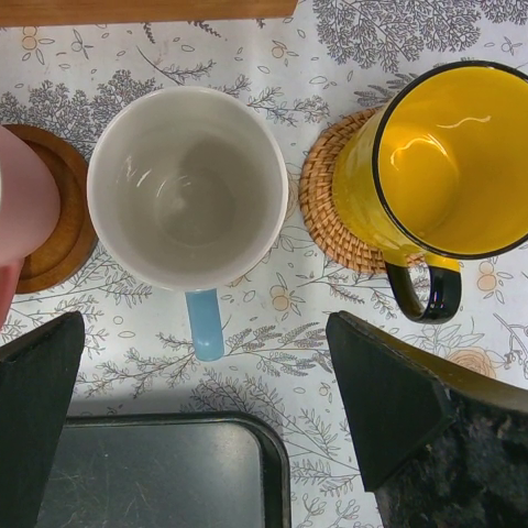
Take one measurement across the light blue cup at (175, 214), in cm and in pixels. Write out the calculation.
Physical size: about 8.1 cm
Edge pixels: (146, 281), (229, 95)
Size in pixels = sqrt((229 - 146)^2 + (281 - 95)^2) = 204 px
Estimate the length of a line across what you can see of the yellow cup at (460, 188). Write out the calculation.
Physical size: about 8.7 cm
Edge pixels: (381, 109), (517, 245)
Size in pixels = sqrt((517 - 381)^2 + (245 - 109)^2) = 192 px
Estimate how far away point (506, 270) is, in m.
0.284
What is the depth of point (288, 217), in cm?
28.4
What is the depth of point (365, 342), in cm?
11.4
